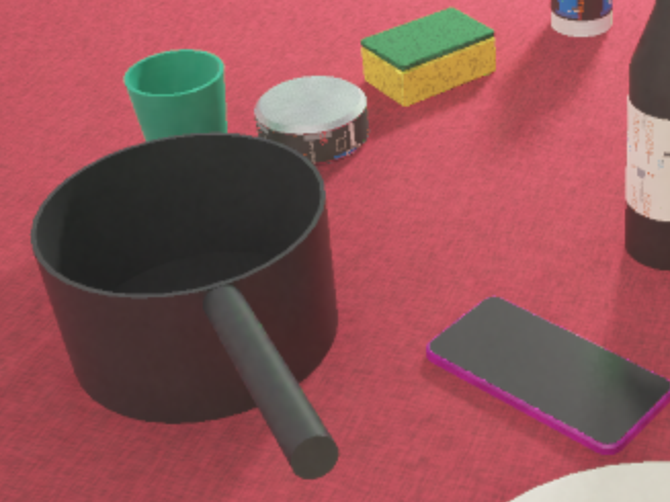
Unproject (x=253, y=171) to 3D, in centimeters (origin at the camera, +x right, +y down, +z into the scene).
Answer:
(-5.2, -5.2, 83.8)

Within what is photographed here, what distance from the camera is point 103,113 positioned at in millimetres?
1065

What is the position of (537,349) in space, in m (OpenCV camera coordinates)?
(0.122, 0.059, 0.758)

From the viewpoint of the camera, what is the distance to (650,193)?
0.789 meters

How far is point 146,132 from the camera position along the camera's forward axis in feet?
2.989

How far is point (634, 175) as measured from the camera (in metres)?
0.795

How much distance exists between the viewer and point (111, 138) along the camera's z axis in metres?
1.031

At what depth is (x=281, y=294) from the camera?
0.727 m

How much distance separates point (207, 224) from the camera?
87.1 centimetres

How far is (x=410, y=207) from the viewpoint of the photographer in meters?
0.909

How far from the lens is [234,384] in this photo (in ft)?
2.437
